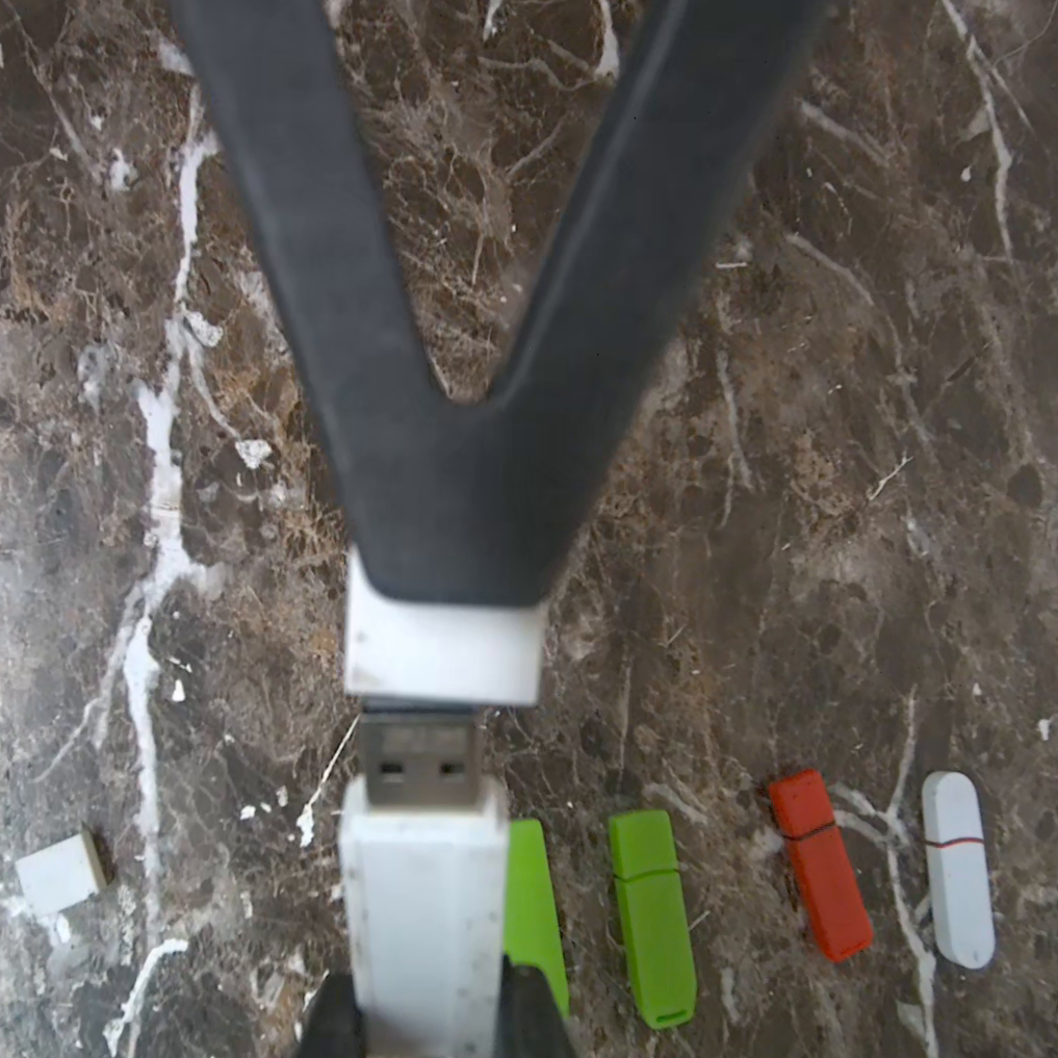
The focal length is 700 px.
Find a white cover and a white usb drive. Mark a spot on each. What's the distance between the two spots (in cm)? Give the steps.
White cover: pixel (442, 662), depth ≈ 6.0 cm
White usb drive: pixel (418, 907), depth ≈ 7.9 cm
Difference across the image ≈ 2.7 cm
Depth difference = 7.9 − 6.0 = 1.9 cm
Straight-line distance = √(difference across the image² + depth difference²) = √(2.7² + 1.9²) = 3.3 cm
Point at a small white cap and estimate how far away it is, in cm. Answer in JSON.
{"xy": [56, 869], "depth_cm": 18.8}
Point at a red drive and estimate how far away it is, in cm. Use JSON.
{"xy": [819, 863], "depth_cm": 22.7}
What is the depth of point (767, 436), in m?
0.252
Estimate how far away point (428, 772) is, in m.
0.074
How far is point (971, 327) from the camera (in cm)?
27.5
